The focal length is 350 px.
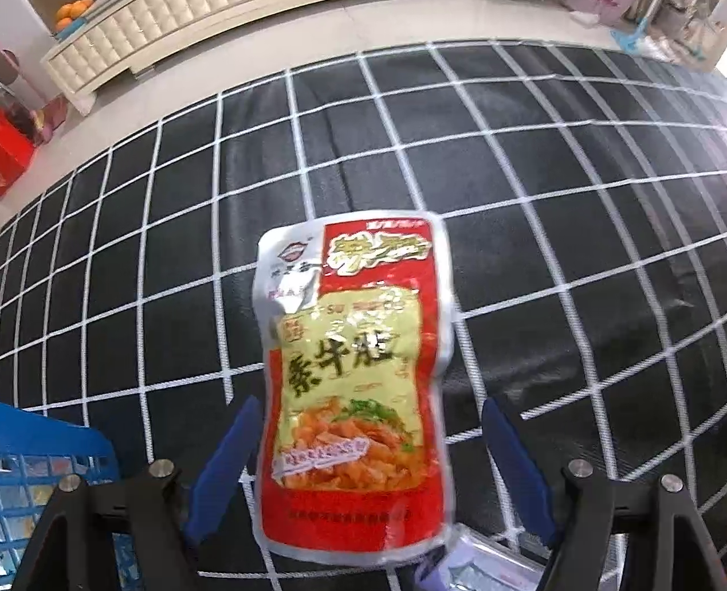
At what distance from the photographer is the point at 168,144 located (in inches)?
7.82

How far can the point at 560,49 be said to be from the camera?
0.196m

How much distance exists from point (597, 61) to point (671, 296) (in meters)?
0.203

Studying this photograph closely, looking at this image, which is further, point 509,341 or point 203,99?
point 203,99

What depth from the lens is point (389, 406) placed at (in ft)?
0.370

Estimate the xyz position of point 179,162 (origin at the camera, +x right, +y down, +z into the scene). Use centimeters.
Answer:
(-11.7, -8.5, 19.0)

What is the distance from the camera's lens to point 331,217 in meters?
0.157

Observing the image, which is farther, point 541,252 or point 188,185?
point 188,185

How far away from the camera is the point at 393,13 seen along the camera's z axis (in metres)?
0.925

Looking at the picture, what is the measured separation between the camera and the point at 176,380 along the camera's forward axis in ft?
0.473

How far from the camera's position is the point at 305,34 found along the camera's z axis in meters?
0.924

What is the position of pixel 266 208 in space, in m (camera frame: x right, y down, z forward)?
(-0.048, -0.044, 0.168)

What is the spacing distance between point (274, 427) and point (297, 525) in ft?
0.127

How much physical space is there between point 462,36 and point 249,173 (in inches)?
42.38

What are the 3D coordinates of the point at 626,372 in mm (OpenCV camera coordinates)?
(117, 34, 122)

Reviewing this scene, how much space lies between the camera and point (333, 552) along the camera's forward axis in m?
0.097

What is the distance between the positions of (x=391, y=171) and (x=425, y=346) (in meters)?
0.091

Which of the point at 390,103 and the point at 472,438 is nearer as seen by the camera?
the point at 472,438

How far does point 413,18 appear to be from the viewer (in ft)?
2.963

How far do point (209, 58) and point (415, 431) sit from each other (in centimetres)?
135.3

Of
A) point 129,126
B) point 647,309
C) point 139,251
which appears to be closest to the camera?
point 647,309

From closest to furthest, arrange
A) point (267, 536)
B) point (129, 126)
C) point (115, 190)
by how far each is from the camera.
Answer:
point (267, 536) → point (115, 190) → point (129, 126)

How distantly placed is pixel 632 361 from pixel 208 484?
168 millimetres
